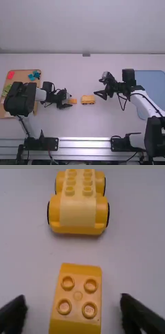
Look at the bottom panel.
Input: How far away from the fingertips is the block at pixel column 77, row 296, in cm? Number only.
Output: 1.0
